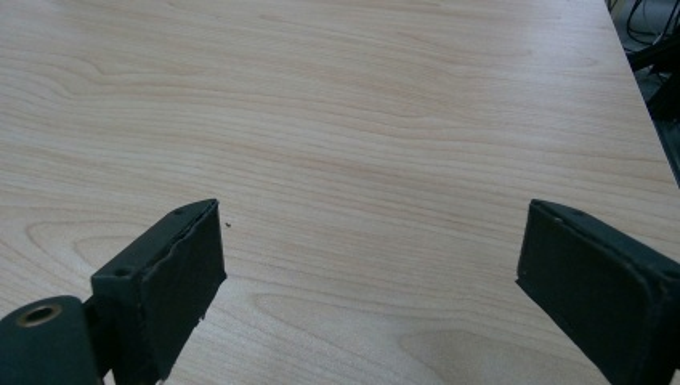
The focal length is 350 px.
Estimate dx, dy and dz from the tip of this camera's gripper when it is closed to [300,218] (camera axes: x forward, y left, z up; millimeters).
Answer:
(50, 27, -6)

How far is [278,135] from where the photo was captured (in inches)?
7.79

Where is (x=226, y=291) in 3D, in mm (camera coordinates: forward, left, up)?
(141, 46, -40)

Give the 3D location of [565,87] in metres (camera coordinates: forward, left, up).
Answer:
(0.221, -0.144, 0.067)

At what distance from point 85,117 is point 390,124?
18.5 cm

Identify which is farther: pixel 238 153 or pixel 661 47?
pixel 661 47

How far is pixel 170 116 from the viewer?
210mm

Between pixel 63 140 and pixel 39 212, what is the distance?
0.171 feet

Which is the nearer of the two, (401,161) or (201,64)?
(401,161)

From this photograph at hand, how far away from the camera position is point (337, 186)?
17.4 cm

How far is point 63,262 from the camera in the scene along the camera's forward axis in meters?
0.150

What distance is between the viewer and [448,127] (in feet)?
0.652

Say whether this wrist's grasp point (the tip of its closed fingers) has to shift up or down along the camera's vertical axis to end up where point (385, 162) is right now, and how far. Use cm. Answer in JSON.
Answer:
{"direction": "up", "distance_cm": 2.2}

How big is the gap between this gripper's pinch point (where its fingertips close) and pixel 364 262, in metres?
0.043

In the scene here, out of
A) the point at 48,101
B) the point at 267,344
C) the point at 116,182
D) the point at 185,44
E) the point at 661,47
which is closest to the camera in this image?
the point at 267,344

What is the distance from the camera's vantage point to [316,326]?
132mm

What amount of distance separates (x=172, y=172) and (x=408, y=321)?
0.138m

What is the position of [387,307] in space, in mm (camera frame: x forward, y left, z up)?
(136, -19, -45)

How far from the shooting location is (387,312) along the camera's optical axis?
135 mm

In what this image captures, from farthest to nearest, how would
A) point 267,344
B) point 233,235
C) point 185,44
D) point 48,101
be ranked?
1. point 185,44
2. point 48,101
3. point 233,235
4. point 267,344

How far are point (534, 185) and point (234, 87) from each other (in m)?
0.185

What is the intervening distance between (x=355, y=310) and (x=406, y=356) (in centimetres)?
2.5

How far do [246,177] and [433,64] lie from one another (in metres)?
0.150

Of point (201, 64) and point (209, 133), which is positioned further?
point (201, 64)

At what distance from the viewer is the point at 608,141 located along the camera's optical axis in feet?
0.622

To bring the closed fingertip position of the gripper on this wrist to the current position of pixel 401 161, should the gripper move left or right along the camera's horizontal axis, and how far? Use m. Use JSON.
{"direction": "right", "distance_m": 0.024}

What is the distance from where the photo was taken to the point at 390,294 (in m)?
0.139
